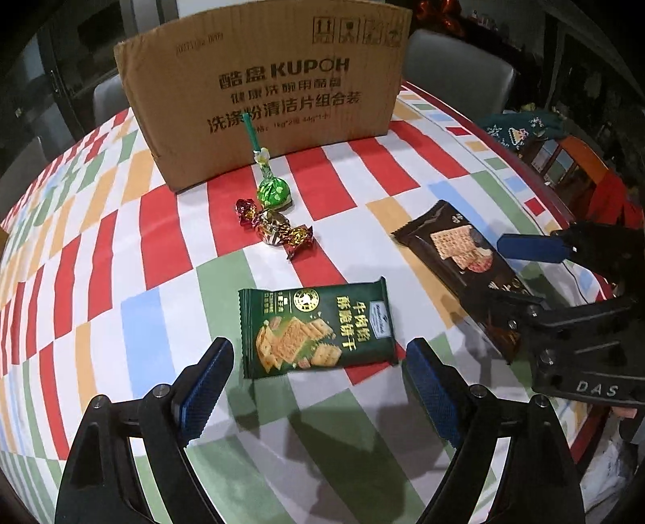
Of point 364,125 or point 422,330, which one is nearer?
point 422,330

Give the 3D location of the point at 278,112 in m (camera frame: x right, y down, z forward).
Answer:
(-0.033, -0.130, 0.167)

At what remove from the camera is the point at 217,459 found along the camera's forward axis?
101 mm

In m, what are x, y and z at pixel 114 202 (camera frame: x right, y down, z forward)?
(-0.222, -0.078, 0.192)

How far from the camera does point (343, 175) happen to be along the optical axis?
0.200 meters

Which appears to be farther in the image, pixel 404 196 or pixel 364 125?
pixel 364 125

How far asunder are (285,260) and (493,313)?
126 mm

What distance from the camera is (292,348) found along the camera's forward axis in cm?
12.4

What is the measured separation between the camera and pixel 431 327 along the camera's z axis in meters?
0.140

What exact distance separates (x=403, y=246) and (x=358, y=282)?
4.5 centimetres

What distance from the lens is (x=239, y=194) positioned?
188 millimetres

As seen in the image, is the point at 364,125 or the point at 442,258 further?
the point at 364,125

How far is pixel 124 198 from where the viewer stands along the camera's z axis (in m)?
0.194

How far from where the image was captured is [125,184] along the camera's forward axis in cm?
20.6

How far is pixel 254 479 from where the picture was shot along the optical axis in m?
0.097

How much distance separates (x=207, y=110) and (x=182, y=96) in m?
0.024

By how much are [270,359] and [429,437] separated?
101mm
